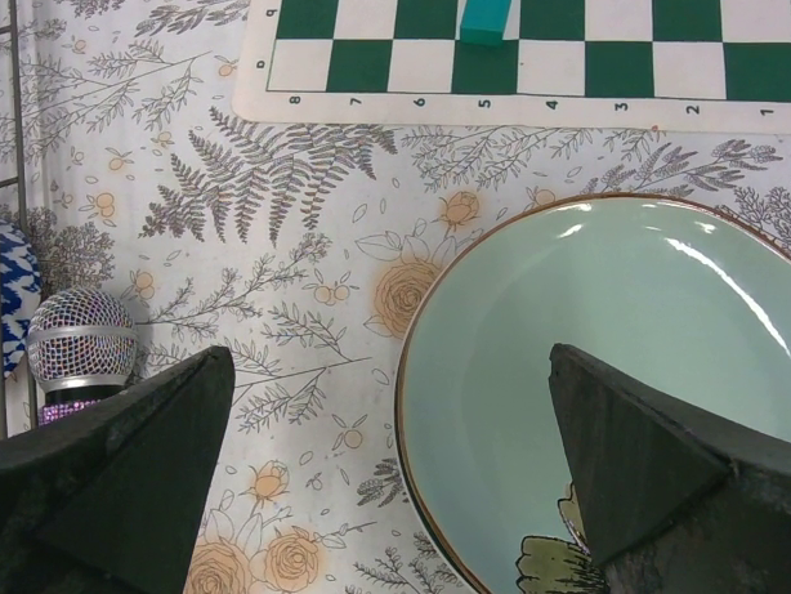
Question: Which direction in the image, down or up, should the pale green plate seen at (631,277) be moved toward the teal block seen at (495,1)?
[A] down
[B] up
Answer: B

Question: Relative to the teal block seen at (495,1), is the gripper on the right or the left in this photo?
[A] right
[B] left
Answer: B

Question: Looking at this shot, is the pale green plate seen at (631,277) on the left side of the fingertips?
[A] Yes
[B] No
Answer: B

